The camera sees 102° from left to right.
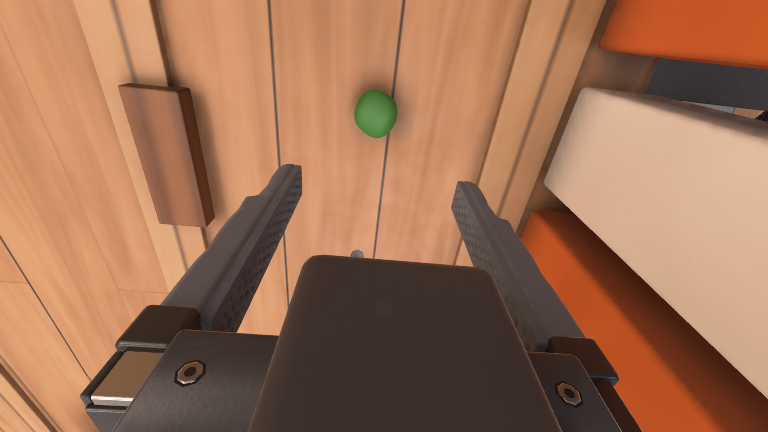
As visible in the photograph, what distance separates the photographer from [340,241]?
37.8cm

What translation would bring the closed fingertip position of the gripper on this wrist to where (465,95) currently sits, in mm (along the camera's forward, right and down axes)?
(125, 79, -97)

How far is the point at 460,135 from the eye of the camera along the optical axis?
31.3 centimetres

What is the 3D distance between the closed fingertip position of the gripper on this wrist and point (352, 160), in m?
0.17

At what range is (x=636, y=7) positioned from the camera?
0.23 m

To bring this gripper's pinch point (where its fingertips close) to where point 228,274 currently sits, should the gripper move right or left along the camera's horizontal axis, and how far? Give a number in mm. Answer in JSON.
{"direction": "left", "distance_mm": 41}

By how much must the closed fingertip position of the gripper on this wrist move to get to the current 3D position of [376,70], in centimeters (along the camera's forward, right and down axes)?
(11.4, -0.4, -11.5)

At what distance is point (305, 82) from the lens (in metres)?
0.29

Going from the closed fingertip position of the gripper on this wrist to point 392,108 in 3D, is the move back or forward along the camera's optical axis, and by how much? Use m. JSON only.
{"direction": "forward", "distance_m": 0.103}

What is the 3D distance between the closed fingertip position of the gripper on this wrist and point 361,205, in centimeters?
18.6

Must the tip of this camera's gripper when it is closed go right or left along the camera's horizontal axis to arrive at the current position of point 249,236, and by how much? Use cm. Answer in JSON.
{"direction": "left", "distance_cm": 4.2}

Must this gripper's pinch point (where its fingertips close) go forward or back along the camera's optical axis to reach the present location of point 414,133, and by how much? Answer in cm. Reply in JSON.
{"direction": "forward", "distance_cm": 14.3}

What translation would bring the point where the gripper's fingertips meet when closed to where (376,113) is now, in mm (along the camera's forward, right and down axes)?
(101, -4, -72)

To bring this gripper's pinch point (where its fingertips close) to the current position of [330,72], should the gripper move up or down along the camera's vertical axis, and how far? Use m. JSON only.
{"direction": "up", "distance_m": 0.113}

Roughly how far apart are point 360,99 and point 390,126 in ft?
0.12

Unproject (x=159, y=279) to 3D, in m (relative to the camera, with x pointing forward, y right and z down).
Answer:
(0.405, -0.289, 0.082)

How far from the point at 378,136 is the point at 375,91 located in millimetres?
38

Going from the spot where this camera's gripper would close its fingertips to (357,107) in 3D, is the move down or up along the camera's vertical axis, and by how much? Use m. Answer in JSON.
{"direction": "up", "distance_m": 0.080}

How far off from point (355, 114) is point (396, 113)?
36 mm

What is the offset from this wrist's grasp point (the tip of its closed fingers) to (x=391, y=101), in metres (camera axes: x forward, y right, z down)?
(0.103, 0.009, -0.083)
